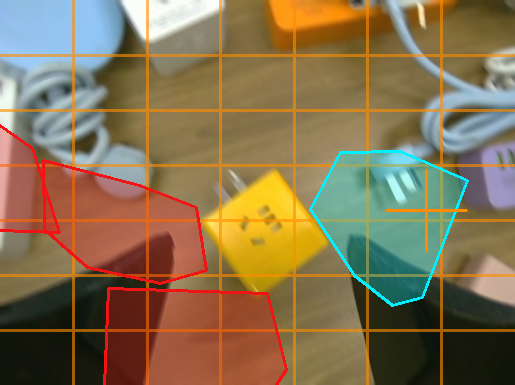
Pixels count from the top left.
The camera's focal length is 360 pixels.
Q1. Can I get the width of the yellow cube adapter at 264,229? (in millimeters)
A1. I'd estimate 58 mm.

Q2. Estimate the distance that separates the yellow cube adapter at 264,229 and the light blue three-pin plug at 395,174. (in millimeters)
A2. It comes to 118 mm.

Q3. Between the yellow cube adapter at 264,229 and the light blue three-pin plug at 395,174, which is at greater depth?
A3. The light blue three-pin plug is farther.

